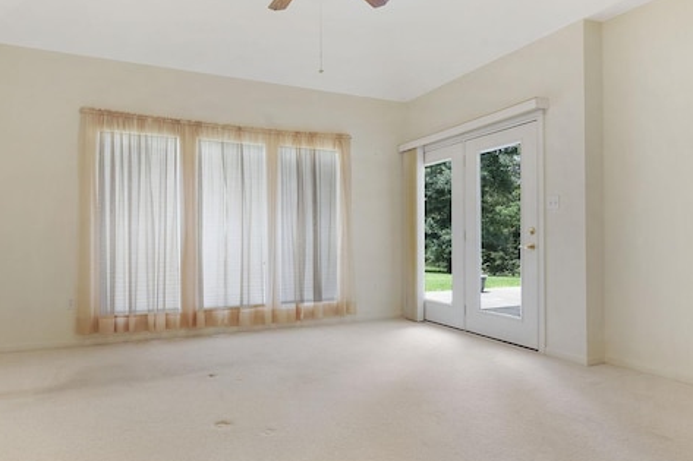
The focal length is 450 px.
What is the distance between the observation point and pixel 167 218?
435 cm

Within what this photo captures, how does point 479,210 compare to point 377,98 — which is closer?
point 479,210

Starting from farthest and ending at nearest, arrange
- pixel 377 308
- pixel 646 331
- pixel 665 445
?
1. pixel 377 308
2. pixel 646 331
3. pixel 665 445

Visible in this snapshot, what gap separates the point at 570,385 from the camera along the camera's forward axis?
10.3 ft

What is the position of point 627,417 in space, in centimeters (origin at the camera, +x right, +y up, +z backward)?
(158, -106, -260)

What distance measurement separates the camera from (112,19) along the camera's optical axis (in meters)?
3.82

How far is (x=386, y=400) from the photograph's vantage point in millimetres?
2834

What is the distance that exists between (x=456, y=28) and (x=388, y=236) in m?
2.46

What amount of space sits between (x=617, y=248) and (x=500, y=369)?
53.1 inches

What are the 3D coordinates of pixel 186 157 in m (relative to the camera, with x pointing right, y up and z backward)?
(-1.63, 0.74, -4.45)

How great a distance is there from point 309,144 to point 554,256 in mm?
2787

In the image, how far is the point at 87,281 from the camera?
402cm

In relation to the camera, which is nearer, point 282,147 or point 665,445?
point 665,445

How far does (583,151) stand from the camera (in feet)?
12.0

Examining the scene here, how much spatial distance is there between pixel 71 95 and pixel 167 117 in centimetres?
87

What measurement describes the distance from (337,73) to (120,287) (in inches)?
126

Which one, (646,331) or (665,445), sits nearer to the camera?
(665,445)

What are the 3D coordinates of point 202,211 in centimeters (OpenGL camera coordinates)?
(-150, 20, -456)

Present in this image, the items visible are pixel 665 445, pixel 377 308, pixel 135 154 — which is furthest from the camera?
pixel 377 308

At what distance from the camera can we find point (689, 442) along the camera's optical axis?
2294 millimetres

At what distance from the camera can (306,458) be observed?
207cm

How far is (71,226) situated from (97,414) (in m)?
2.19

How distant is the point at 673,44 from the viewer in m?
3.36
